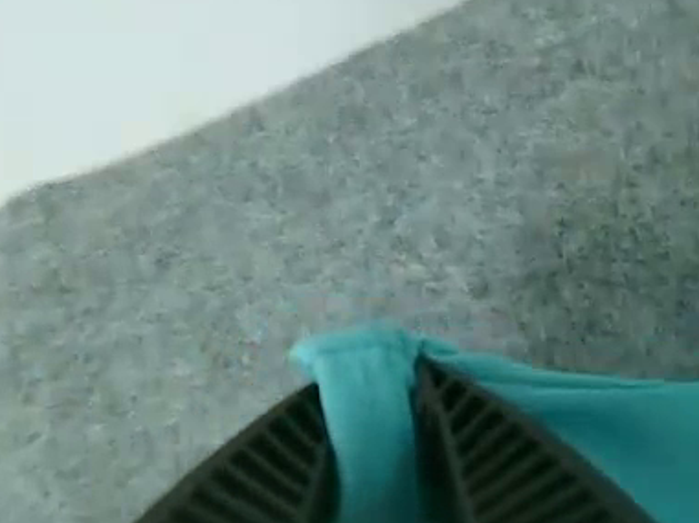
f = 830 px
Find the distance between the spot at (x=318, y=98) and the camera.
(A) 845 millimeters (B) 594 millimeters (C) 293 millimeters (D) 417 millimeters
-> C
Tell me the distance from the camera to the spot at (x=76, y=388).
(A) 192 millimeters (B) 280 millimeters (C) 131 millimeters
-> B
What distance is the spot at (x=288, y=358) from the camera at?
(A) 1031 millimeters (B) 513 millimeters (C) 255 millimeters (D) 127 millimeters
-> C
